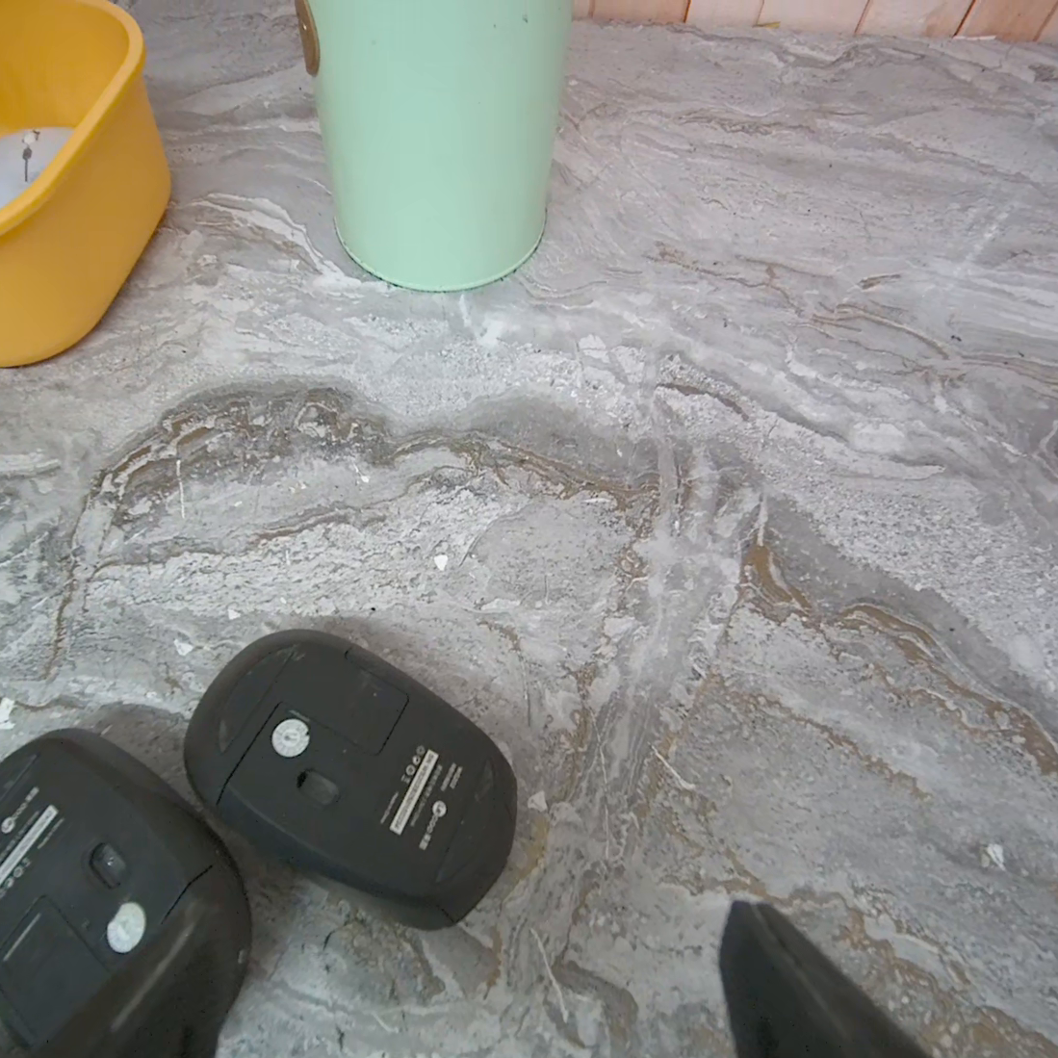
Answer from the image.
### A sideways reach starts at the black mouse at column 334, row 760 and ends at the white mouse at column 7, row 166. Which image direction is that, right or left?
Left

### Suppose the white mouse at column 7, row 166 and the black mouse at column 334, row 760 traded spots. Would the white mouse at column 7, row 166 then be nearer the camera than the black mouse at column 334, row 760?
Yes

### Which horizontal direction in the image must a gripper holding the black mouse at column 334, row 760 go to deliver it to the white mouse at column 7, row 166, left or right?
Left

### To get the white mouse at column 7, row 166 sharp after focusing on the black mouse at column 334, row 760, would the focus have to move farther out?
Yes

